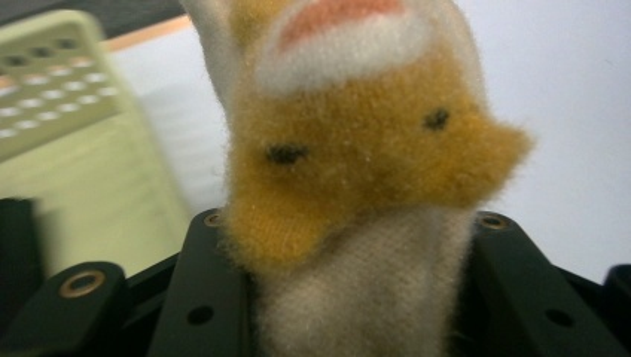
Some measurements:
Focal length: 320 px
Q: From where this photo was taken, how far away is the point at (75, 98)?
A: Around 9.3 inches
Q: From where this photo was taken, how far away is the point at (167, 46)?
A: Around 11.5 inches
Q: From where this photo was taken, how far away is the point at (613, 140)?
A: Around 10.8 inches
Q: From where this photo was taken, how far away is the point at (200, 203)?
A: Around 9.4 inches
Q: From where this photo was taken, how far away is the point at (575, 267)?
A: Around 9.2 inches
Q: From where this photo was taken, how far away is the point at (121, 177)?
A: Around 9.5 inches
